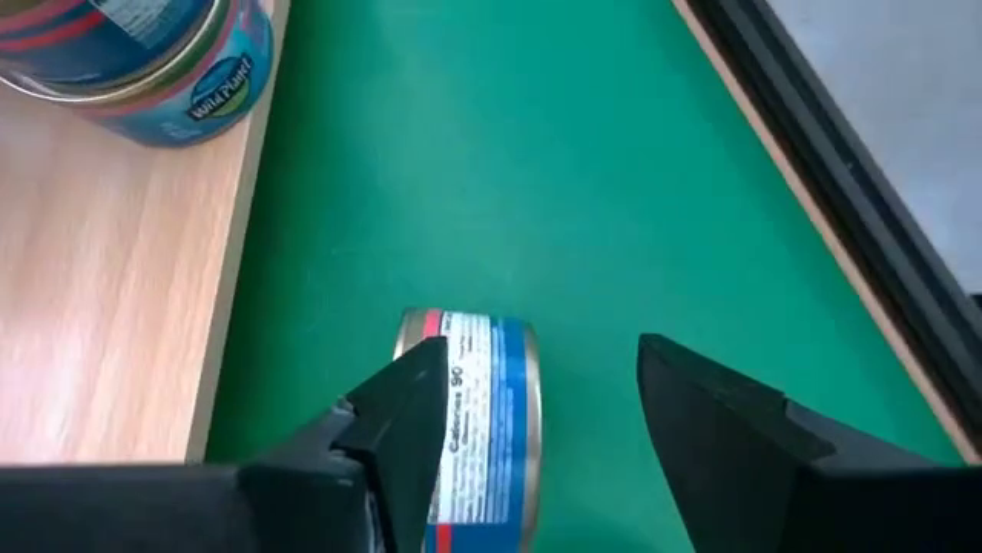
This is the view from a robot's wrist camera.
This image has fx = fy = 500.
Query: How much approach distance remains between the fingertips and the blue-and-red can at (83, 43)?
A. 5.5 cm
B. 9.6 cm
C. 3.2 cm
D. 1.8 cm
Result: A.
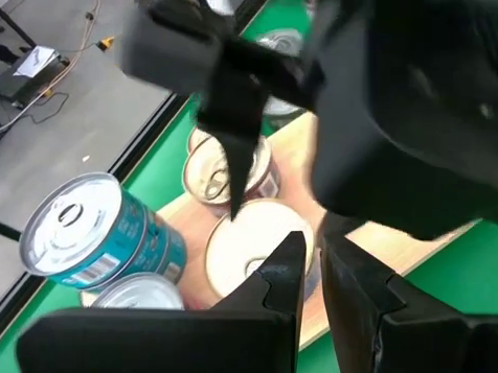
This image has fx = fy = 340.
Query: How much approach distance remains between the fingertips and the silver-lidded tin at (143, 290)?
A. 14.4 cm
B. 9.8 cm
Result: B.
